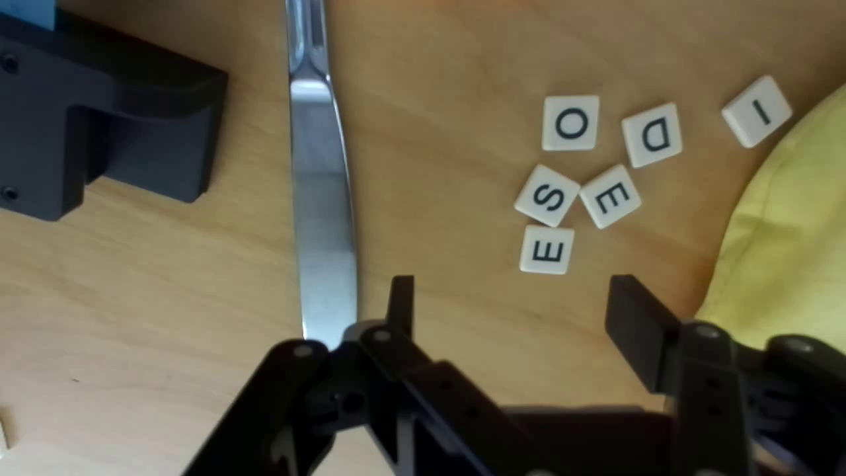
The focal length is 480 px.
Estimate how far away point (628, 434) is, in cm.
9.0
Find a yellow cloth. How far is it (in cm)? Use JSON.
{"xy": [794, 244], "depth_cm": 17.1}
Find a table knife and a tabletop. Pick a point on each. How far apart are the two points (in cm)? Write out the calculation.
Table knife: at (324, 217), depth ~ 17.5 cm
Tabletop: at (429, 165), depth ~ 17.4 cm
Difference in the image plane ~ 4.3 cm
Depth difference = 17.5 - 17.4 = 0.1 cm
Distance = sqrt(difference in the image plane**2 + depth difference**2) = sqrt(4.3**2 + 0.1**2) = 4.3 cm
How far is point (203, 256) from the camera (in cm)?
18.1
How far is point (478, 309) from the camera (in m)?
0.196
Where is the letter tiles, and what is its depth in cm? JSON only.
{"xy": [546, 197], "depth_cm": 17.9}
